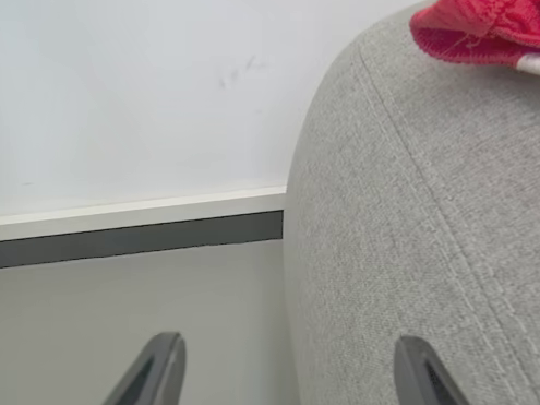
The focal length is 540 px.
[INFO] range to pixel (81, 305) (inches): 23.3
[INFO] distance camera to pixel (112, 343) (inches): 21.4
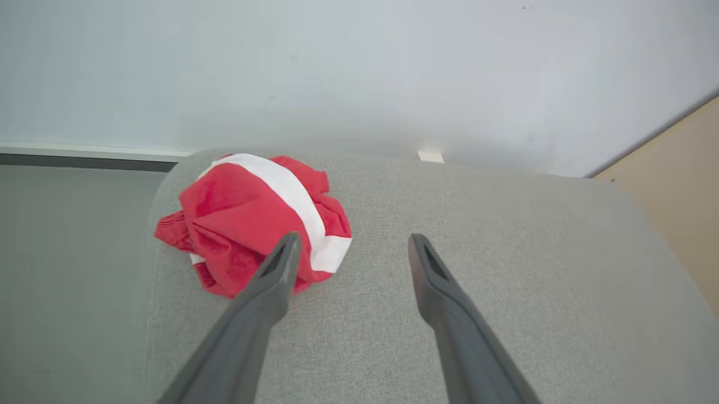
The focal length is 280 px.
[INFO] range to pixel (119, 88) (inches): 18.4
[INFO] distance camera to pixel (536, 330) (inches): 11.9
